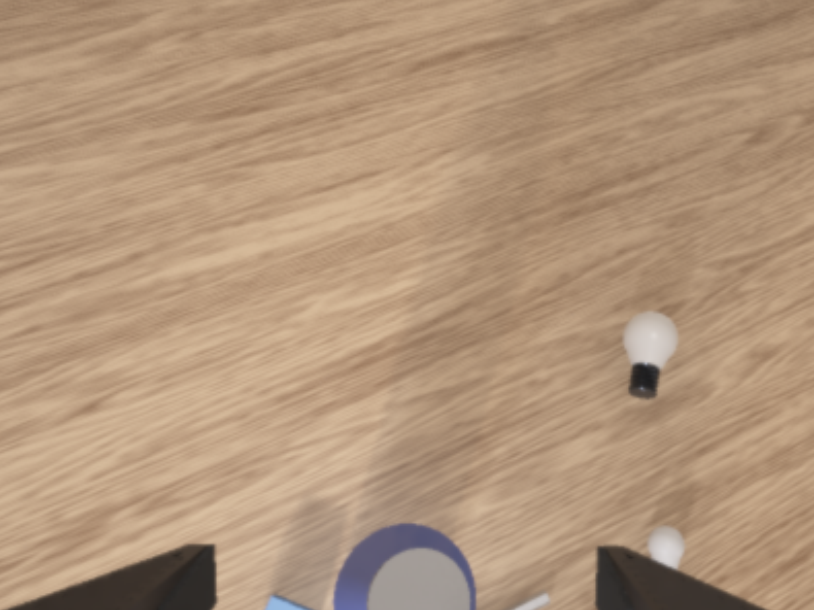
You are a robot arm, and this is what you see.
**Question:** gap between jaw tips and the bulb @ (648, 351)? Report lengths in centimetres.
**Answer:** 26.3 centimetres.

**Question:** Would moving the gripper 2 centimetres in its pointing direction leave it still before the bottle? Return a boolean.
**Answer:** True

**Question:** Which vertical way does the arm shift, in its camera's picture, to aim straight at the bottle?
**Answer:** Down.

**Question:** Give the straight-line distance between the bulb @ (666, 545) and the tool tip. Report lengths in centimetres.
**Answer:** 24.0 centimetres.

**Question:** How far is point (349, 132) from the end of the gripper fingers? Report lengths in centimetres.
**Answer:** 34.2 centimetres.

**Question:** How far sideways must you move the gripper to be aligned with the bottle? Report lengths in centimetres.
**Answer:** Left 0.3 centimetres.

